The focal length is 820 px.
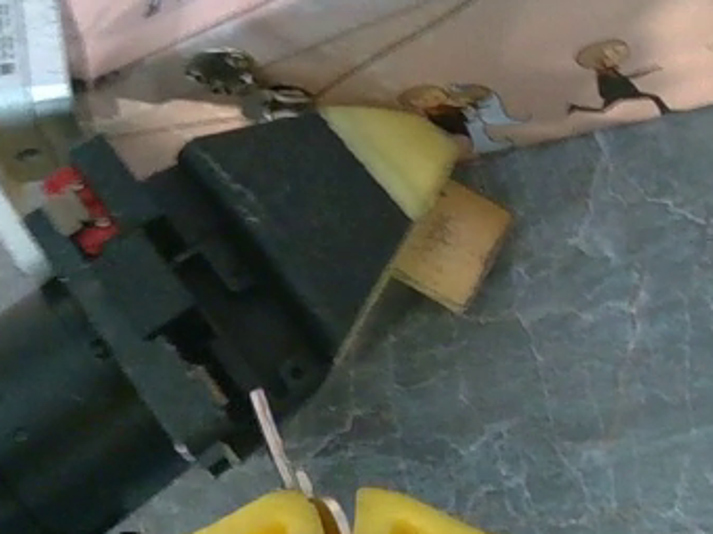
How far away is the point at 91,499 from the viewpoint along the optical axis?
0.569 feet

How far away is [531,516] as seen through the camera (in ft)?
0.63

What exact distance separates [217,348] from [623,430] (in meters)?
0.09

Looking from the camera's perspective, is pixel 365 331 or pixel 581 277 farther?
pixel 365 331

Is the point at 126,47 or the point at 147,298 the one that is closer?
the point at 147,298

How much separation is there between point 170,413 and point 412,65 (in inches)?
3.91

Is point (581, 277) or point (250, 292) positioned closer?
point (250, 292)

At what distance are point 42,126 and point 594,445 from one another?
148 millimetres

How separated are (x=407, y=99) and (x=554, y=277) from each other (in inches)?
2.34

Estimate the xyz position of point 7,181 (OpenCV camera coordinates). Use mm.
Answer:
(-83, -20, 192)

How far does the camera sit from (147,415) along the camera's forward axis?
0.17 m

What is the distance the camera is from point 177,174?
0.19 metres

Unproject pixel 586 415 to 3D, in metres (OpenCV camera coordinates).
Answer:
(0.053, 0.035, 0.193)

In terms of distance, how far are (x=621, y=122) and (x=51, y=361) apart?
0.15m

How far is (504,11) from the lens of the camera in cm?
17.0

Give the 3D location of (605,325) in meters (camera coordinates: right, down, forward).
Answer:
(0.060, 0.014, 0.198)

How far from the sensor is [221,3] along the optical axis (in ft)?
0.66

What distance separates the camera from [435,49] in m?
0.19

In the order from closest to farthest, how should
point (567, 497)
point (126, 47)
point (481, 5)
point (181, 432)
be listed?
point (181, 432) < point (481, 5) < point (567, 497) < point (126, 47)

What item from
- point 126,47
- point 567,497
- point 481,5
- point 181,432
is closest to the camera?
point 181,432

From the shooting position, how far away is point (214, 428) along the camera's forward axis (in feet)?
0.49

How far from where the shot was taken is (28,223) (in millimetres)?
161

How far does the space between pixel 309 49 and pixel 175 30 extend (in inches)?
1.66
